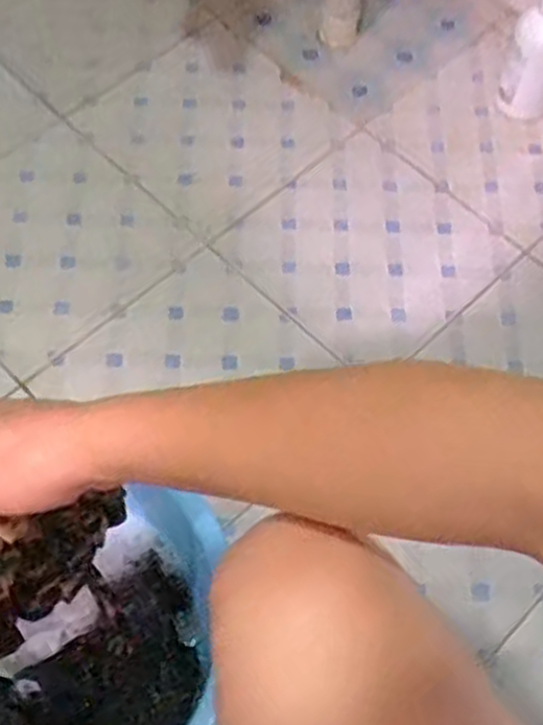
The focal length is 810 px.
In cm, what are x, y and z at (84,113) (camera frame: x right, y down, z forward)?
(-26.8, -35.5, 120.5)

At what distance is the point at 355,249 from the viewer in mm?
1103

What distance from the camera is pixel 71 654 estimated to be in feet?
2.40

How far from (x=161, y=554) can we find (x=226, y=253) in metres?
0.42

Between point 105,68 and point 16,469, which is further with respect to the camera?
point 105,68

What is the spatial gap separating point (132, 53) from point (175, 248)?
0.40 m

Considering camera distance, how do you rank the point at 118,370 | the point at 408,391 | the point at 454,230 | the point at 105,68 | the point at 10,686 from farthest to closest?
the point at 105,68
the point at 454,230
the point at 118,370
the point at 10,686
the point at 408,391

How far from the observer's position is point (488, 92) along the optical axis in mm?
1212

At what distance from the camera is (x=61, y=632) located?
0.79 m

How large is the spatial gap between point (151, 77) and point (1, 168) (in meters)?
0.27

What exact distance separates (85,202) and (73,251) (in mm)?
84

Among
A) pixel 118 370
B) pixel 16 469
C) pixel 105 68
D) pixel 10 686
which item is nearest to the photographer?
pixel 16 469

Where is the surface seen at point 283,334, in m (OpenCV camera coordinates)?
(0.015, -0.034, 1.013)

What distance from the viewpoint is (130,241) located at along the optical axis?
3.560 ft

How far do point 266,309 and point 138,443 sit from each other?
2.103 feet

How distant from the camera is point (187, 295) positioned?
104.5 centimetres

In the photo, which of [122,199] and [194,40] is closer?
[122,199]

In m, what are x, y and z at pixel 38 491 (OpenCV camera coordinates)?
(-0.120, 0.067, 0.416)

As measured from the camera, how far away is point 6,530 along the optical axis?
467mm

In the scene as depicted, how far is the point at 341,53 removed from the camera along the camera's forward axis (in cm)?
124.4

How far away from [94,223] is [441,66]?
0.56 metres

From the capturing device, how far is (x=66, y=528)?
0.54 meters

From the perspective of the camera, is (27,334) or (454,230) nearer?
(27,334)
